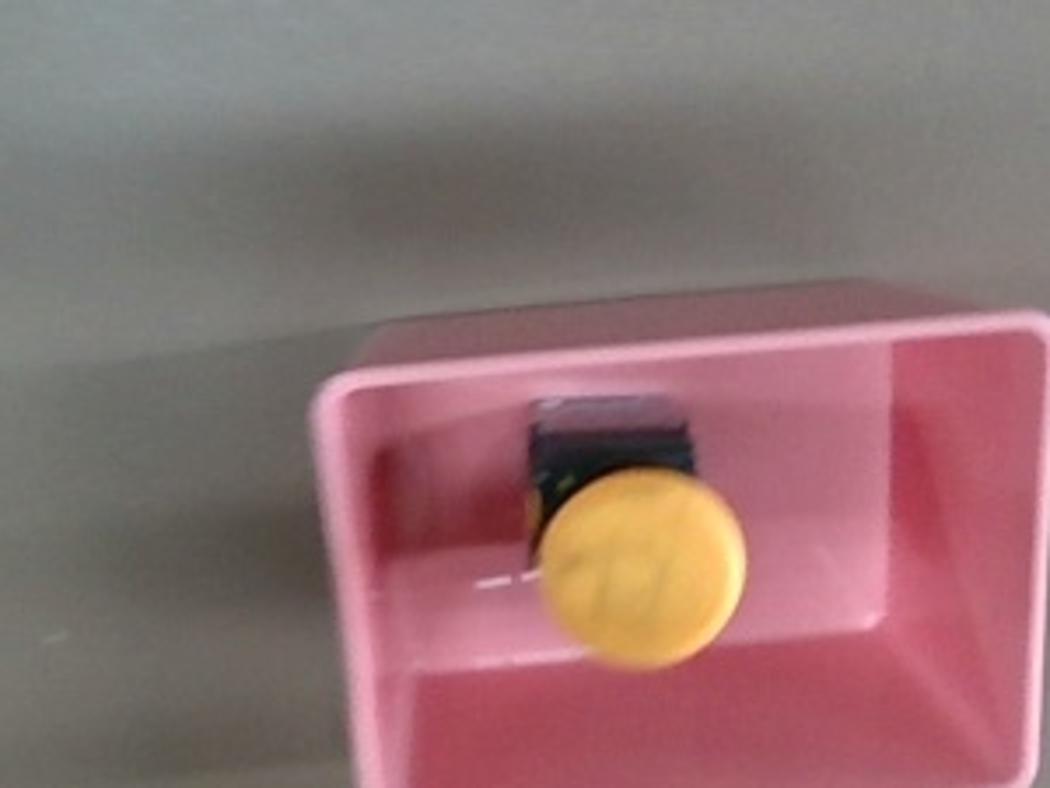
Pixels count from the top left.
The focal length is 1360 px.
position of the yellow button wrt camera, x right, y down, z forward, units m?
(0.030, 0.026, 0.255)
